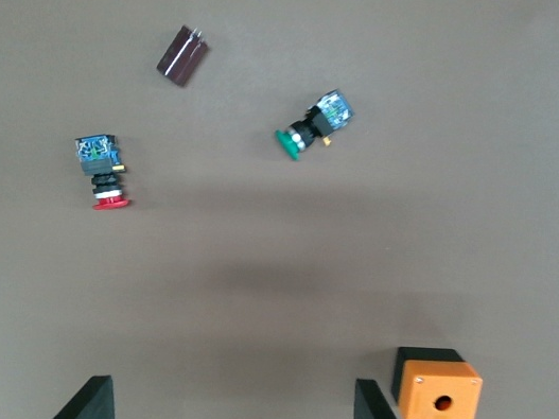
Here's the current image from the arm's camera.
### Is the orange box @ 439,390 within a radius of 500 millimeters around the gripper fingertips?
yes

